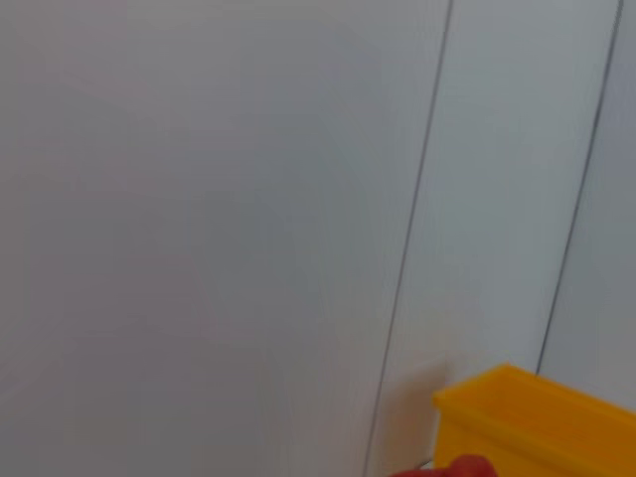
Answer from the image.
Q1. How far does the surface at (219, 455) lie from the point of view of this shot?
A1. The surface at (219, 455) sits about 15.0 inches away.

Q2. between the surface at (146, 256) and the surface at (555, 130) which is further from camera
A2. The surface at (555, 130).

Q3. Please tell me the depth of the surface at (125, 211) as seen from the camera.
A3. About 11.4 inches.

Q4. Tell me how far into the scene the surface at (228, 75) sits, measured from the camera.
A4. 12.5 inches or so.

Q5. For this image, determine the depth of the surface at (613, 123).
A5. Estimated at 30.7 inches.

Q6. Measure the straight-line distance from the surface at (146, 256) to the surface at (125, 211).
A6. Best guess: 1.1 inches.

